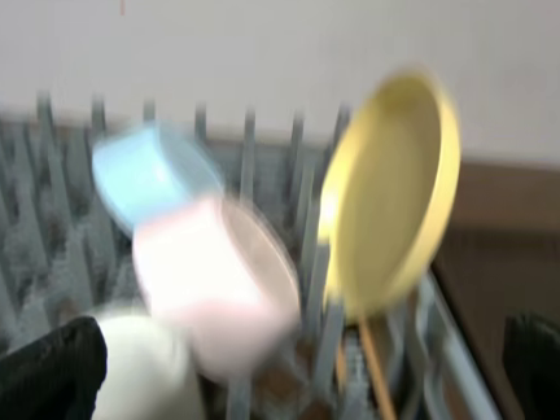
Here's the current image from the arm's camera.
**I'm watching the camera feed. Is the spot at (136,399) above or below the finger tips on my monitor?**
below

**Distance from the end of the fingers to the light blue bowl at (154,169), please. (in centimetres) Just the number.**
23.5

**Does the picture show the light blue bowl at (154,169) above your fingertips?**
yes

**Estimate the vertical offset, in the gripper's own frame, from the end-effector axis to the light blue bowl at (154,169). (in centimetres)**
4.9 down

